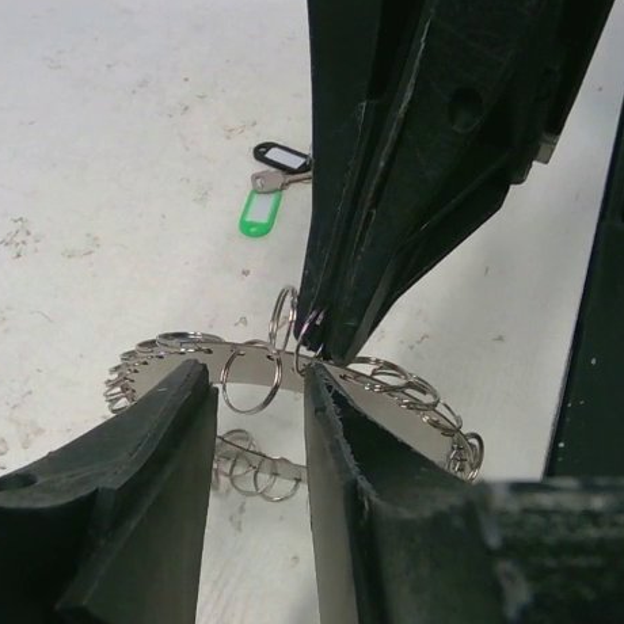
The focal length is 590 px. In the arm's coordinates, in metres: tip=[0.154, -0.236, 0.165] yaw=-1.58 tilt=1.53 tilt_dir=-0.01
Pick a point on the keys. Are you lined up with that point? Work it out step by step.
Keys: at (270, 190)
Going straight down, the gripper lands at: (273, 544)
Offset right in the picture ≈ -0.004 m
Offset up in the picture ≈ 0.237 m
Picture right, in the arm's axes = (cos(yaw), sin(yaw)) = (cos(-1.58), sin(-1.58)) = (-0.009, -1.000)
Picture up, in the arm's axes = (-sin(yaw), cos(yaw)) = (1.000, -0.009)
Move = offset right × picture right + offset up × picture up = -0.004 × (-0.009, -1.000) + 0.237 × (1.000, -0.009) = (0.237, 0.002) m
Goal = tip + move = (0.154, -0.236) + (0.237, 0.002) = (0.391, -0.234) m
Length of the move = √(0.237² + 0.002²) = 0.237 m
Lined up (within 0.02 m)? 0.237 ≥ 0.02, so no
